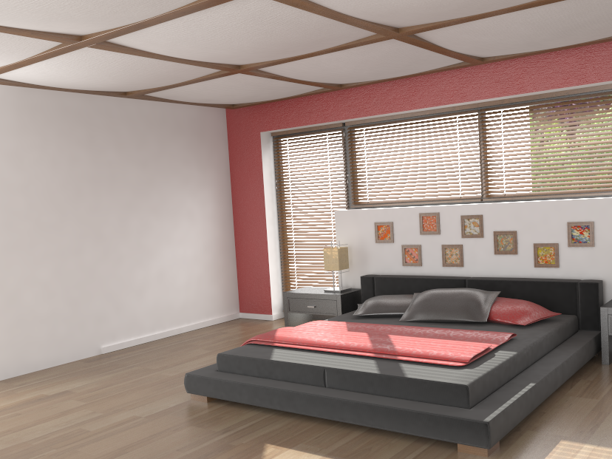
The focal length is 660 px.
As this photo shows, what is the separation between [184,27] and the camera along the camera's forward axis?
12.4 ft

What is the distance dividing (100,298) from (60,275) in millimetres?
480

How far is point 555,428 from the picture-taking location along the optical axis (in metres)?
3.55

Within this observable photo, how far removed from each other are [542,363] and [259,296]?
386cm

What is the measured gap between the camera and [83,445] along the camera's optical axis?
147 inches

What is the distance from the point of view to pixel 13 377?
5459 millimetres

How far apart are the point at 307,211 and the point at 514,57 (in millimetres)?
2841

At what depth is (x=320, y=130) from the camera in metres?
7.03

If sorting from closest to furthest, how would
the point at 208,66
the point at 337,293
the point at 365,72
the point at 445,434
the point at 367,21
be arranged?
the point at 445,434, the point at 367,21, the point at 208,66, the point at 365,72, the point at 337,293

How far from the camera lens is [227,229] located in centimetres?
753

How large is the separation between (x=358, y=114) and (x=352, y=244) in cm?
128

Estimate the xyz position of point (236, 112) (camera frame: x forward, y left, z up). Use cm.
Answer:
(746, 79, 132)

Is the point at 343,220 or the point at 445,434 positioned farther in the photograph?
the point at 343,220

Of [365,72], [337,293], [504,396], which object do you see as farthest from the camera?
[337,293]

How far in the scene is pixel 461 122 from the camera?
19.7 ft

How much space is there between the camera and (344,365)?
156 inches

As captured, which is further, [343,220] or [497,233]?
[343,220]

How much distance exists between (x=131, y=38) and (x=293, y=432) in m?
2.55

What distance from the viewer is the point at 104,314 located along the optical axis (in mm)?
6188

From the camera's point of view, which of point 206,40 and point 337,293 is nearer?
point 206,40

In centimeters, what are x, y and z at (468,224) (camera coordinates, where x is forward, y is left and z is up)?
(576, -143, 5)

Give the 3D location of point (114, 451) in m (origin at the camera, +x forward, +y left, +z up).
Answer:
(3.62, 1.07, -1.23)

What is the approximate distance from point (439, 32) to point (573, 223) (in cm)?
197
